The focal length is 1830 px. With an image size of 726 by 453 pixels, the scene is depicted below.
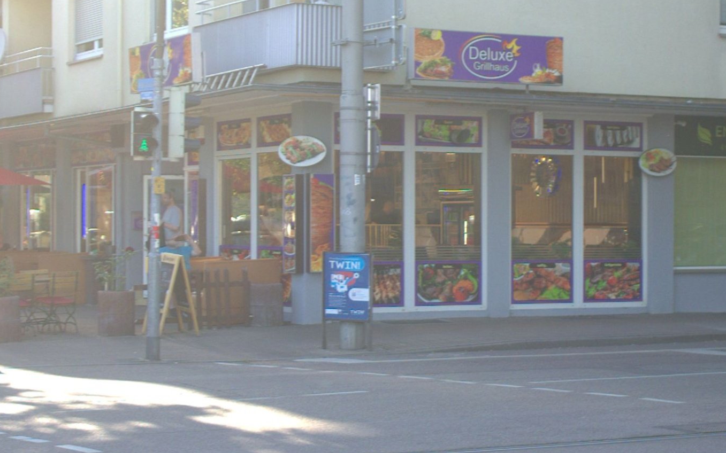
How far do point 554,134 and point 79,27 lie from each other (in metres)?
12.1

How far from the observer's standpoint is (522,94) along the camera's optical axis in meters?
26.7

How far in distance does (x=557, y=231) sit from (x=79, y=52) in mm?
10050

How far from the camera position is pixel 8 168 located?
34743 mm

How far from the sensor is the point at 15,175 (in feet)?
113

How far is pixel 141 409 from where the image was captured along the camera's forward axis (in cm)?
1608

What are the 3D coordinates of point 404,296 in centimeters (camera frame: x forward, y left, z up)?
(2685, -61, -102)

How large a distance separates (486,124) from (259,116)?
351 centimetres

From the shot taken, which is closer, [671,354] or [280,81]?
[671,354]

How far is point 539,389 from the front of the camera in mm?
18111

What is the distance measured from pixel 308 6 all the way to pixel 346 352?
5.91m

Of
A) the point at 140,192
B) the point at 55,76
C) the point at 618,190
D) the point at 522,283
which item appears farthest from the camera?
the point at 55,76

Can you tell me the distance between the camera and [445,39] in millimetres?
25484

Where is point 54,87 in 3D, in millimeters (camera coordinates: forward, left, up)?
(35676, 6014, 2690)

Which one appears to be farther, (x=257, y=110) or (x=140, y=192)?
(x=140, y=192)

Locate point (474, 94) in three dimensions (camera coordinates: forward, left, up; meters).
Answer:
(27.30, -1.66, 1.95)

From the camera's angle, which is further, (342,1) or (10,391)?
(342,1)

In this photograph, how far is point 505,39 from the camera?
25882 mm

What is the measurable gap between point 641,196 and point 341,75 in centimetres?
606

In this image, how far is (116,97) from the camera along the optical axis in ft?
110

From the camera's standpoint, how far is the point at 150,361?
73.1 feet

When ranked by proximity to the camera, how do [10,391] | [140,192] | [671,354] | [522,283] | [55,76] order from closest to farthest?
1. [10,391]
2. [671,354]
3. [522,283]
4. [140,192]
5. [55,76]

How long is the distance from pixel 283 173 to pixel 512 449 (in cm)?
1740
